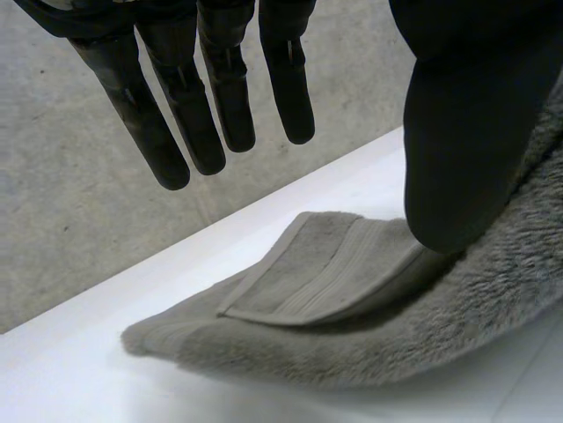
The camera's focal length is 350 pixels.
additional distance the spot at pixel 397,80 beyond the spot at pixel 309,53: 6 in
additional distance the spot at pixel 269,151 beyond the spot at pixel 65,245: 7 in
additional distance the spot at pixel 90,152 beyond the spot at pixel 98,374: 10 in
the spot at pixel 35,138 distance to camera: 19 in
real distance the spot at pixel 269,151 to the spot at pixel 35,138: 15 in
